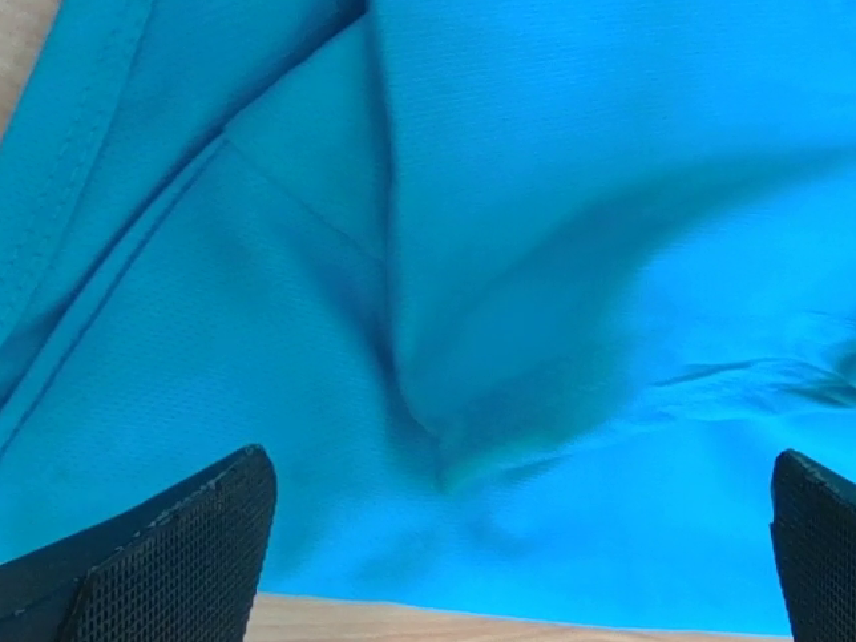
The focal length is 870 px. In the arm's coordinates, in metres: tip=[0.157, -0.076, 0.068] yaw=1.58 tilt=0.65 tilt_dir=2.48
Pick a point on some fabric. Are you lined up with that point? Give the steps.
Fabric: at (550, 186)
Where the gripper would land if it went straight down: (423, 357)
Gap right in the image: about 0.030 m
Gap up in the image: about 0.036 m
Image right, in the arm's axes = (cos(yaw), sin(yaw)) = (cos(1.58), sin(1.58)) = (-0.009, 1.000)
Image up, in the arm's axes = (-sin(yaw), cos(yaw)) = (-1.000, -0.009)
Move = gap right * image right + gap up * image up = 0.030 * (-0.009, 1.000) + 0.036 * (-1.000, -0.009) = (-0.036, 0.030) m
Target = tip + move = (0.157, -0.076) + (-0.036, 0.030) = (0.121, -0.046) m
Length of the move = sqrt((-0.036)^2 + 0.030^2) = 0.047 m
Lined up (within 0.02 m)? 0.047 >= 0.02, so no
